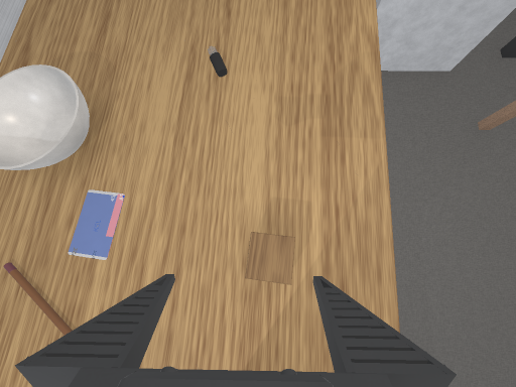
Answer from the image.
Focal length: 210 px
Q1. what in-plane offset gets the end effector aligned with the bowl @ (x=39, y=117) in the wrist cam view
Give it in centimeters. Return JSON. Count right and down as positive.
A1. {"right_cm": -31.9, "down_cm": -6.1}

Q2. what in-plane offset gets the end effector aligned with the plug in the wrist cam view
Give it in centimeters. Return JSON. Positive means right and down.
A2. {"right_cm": -5.6, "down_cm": -13.4}

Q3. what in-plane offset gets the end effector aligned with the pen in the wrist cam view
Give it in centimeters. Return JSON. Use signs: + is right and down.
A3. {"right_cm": -25.8, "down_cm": 13.2}

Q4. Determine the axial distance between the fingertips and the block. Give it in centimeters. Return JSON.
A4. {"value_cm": 7.9}

